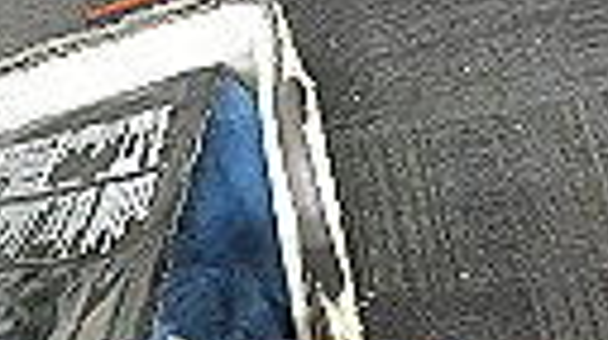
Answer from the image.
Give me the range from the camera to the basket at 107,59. 32.0 cm
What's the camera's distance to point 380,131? 42.2 cm
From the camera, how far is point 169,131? 28.2 cm
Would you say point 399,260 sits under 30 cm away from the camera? No
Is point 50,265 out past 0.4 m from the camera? No
